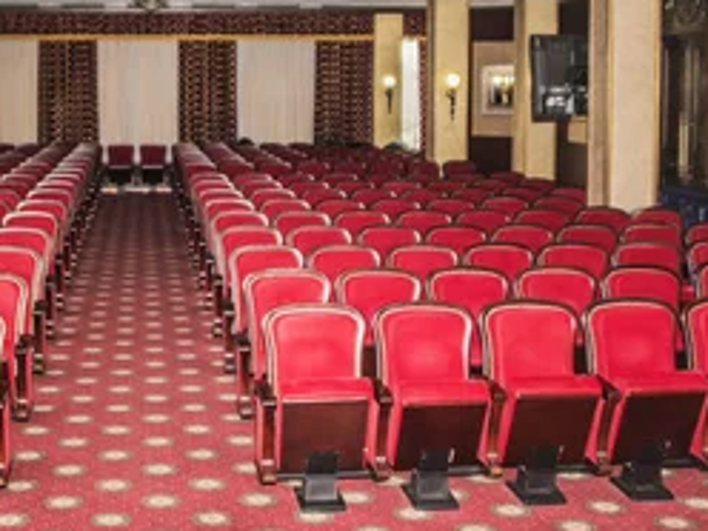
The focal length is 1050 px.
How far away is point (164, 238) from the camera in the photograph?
635 inches

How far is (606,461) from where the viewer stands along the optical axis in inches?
252

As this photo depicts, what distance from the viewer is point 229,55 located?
26.3m

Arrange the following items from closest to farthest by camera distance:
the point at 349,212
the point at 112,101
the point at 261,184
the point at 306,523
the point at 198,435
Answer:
the point at 306,523
the point at 198,435
the point at 349,212
the point at 261,184
the point at 112,101

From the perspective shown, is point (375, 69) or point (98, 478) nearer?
point (98, 478)

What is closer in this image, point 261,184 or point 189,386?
point 189,386

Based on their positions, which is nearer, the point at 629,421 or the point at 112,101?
the point at 629,421

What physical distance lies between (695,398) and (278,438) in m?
2.25

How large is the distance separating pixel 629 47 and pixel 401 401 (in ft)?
29.3

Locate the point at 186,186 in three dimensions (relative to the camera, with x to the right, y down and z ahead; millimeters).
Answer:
(-2797, -1307, 17359)

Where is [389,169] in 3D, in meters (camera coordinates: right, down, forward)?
(0.58, -1.65, 18.22)

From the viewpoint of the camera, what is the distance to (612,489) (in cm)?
633

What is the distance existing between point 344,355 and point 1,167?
12573 mm

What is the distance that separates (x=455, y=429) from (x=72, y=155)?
1470 centimetres

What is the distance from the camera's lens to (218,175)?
48.3 ft

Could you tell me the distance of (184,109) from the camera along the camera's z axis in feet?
86.4

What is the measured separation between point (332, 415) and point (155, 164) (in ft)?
68.3

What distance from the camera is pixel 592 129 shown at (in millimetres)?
13999

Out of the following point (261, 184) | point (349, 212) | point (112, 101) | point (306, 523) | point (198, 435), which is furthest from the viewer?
point (112, 101)

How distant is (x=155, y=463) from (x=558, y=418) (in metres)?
2.34

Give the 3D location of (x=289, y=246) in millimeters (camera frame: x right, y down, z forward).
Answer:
(-511, -148, 8223)

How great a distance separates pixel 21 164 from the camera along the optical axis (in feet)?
57.8

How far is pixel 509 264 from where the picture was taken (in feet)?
28.6
